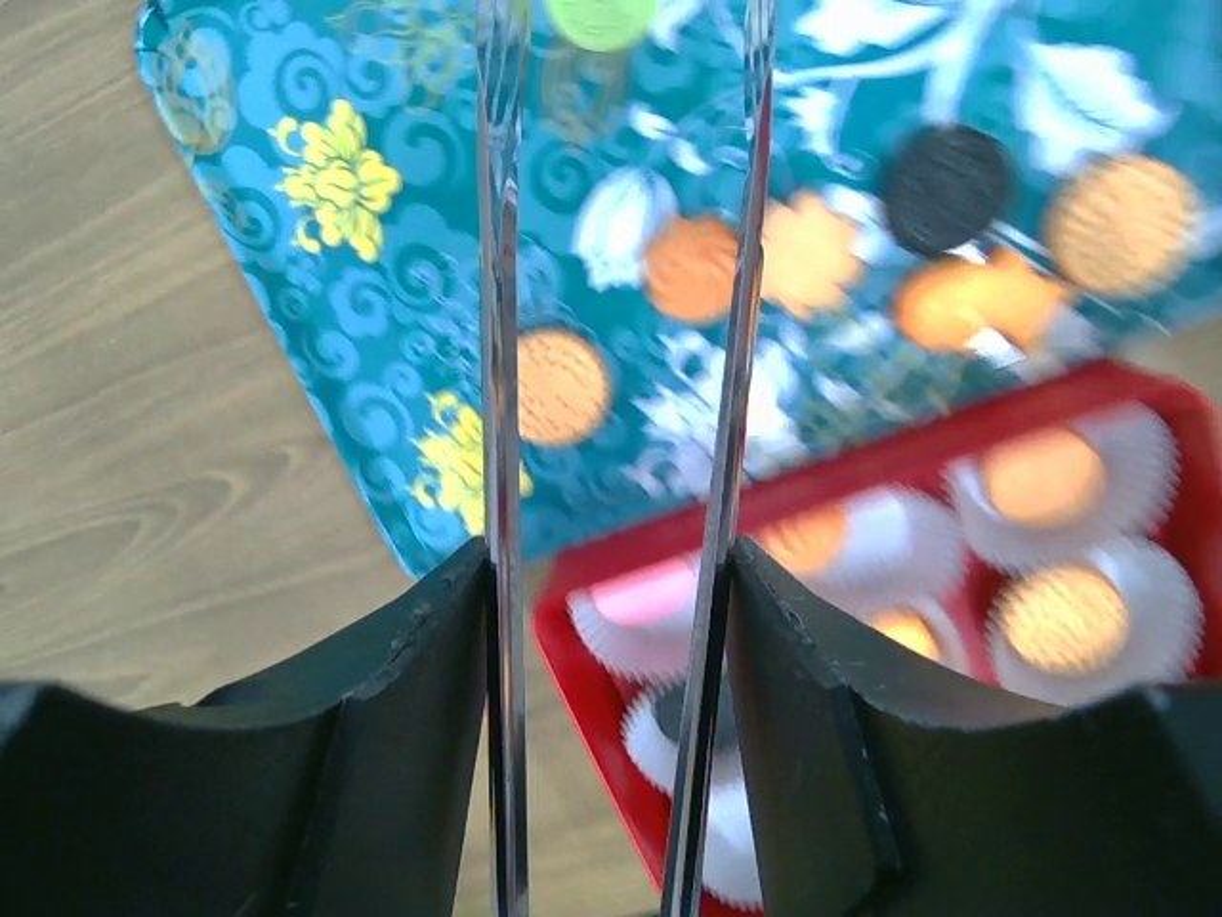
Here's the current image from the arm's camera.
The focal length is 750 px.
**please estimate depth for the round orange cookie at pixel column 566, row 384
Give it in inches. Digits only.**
12

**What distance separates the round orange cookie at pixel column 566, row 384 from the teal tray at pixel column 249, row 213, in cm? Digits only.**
15

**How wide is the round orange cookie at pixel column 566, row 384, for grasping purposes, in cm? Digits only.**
4

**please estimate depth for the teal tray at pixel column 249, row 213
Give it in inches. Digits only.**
12

